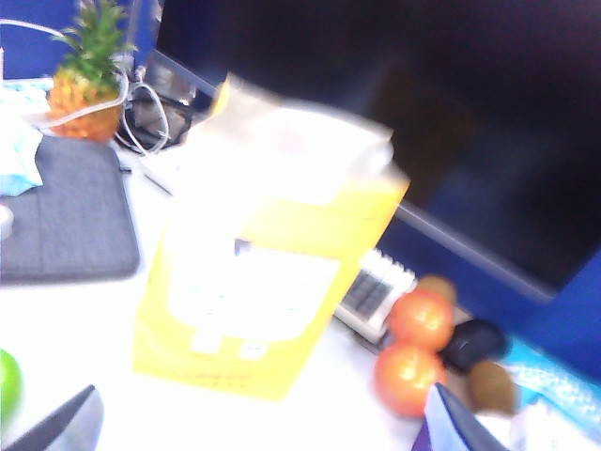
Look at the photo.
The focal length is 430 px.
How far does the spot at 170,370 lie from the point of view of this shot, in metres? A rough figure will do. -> It's 0.40m away.
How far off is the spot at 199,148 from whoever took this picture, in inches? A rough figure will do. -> Roughly 11in from the viewpoint.
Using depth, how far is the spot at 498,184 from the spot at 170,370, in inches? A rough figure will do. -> Roughly 15in in a straight line.
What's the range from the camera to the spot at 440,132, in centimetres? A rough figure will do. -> 47cm from the camera.
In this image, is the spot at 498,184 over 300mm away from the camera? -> Yes.
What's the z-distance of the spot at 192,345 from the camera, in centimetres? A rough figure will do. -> Maybe 38cm.
